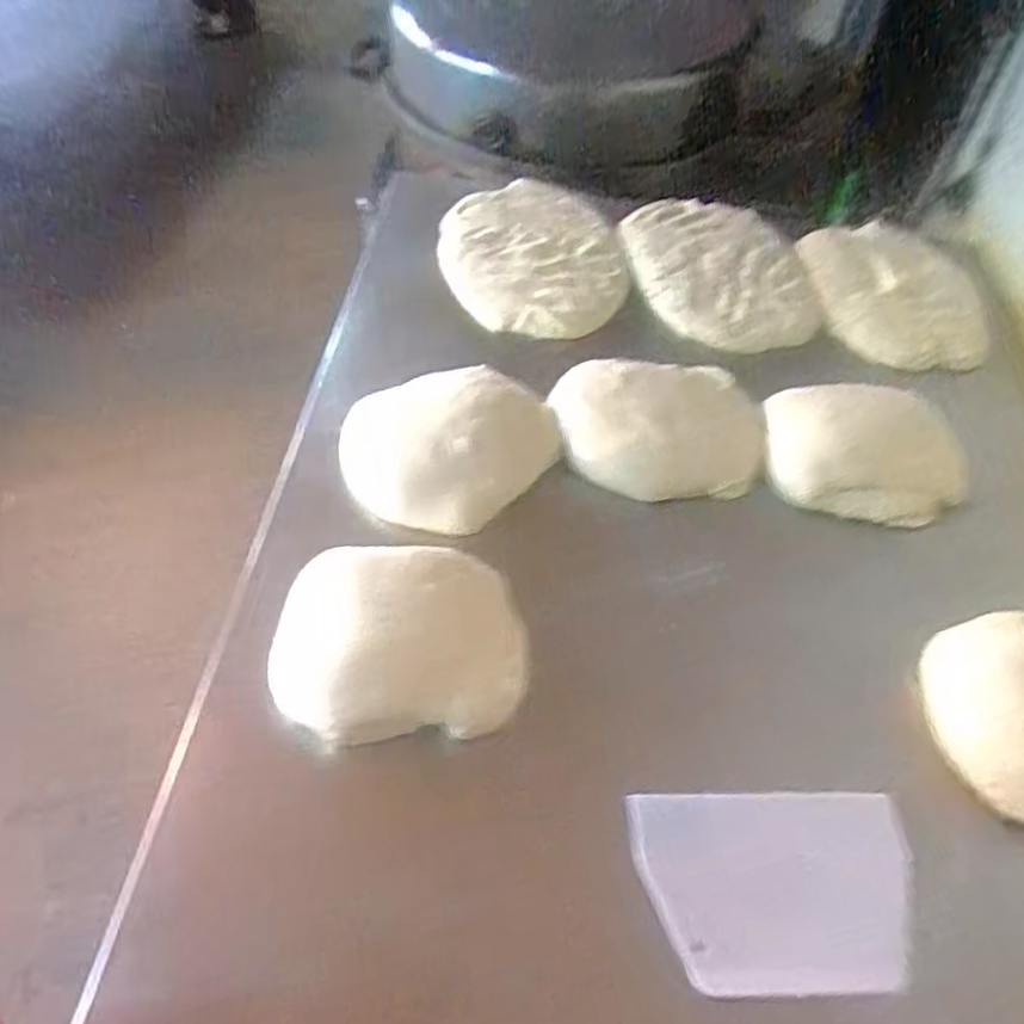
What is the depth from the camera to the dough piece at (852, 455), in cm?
74.6
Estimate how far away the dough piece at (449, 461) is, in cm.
70.9
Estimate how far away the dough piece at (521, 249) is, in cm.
92.8
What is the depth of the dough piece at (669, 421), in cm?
75.5
